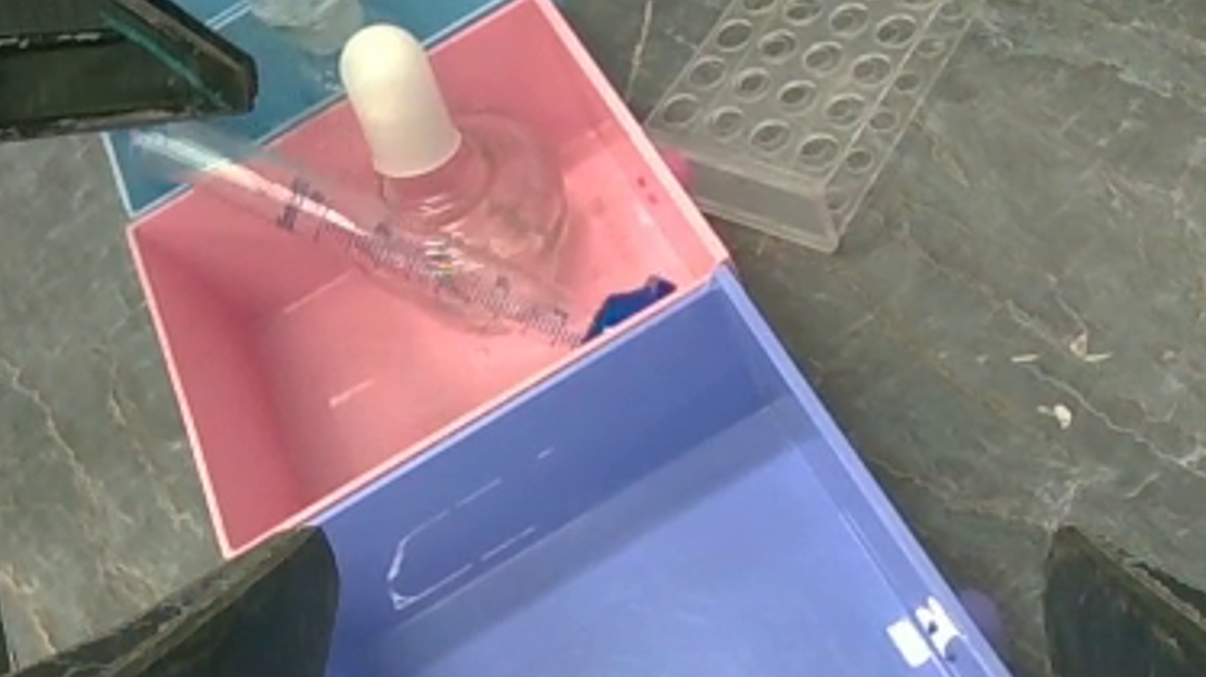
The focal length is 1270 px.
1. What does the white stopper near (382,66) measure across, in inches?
1.0 inches, roughly.
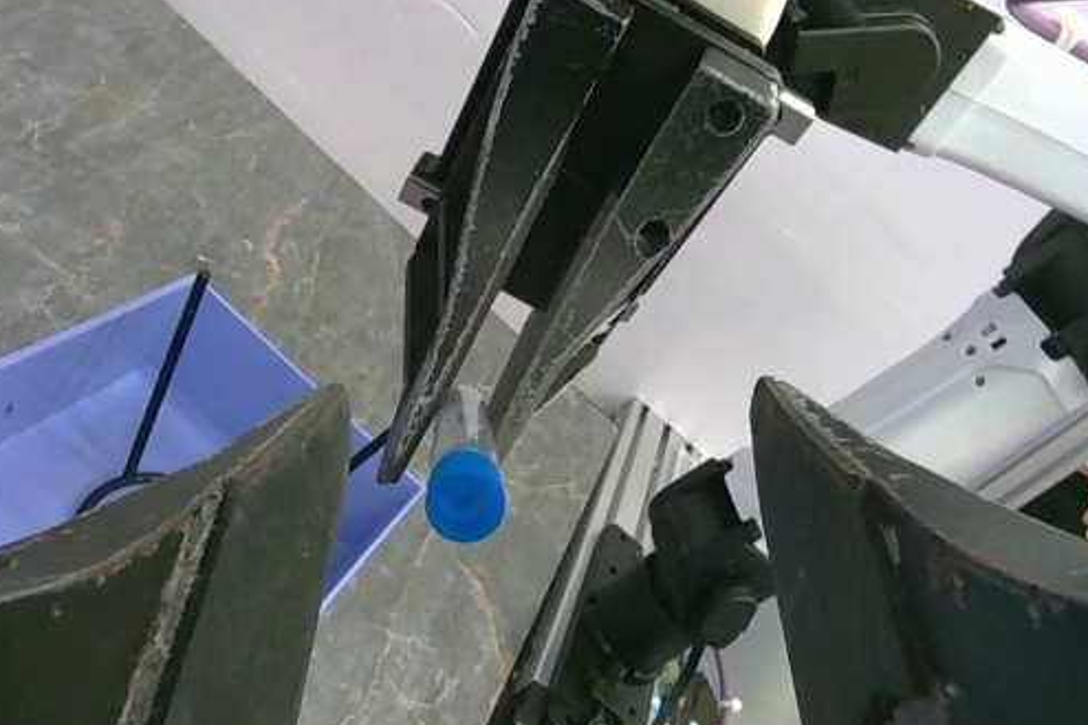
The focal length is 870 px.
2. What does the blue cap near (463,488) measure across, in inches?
0.5 inches, roughly.
